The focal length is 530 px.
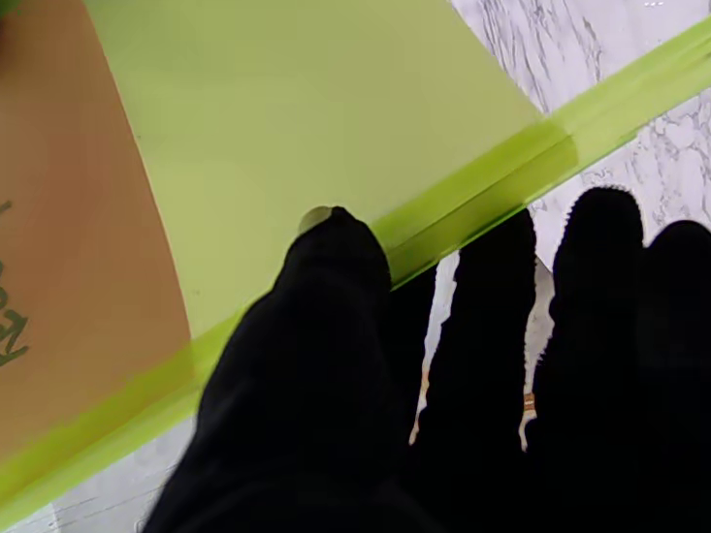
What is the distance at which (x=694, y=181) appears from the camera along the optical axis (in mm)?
257

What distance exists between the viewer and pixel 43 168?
19.9 centimetres

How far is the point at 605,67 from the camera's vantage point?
0.30 m

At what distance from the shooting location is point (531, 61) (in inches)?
15.50

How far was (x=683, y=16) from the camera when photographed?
0.22m

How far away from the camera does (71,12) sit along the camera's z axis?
211mm

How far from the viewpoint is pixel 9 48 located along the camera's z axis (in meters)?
0.21

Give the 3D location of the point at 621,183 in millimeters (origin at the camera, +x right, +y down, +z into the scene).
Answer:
(179, -56, 332)

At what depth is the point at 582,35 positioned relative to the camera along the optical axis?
1.010 feet

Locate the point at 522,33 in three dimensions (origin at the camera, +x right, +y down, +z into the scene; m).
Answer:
(0.129, -0.180, 0.390)

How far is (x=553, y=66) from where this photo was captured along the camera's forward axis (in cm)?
36.3

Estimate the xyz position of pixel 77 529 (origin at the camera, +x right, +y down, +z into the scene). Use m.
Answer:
(-0.306, 0.294, 0.653)
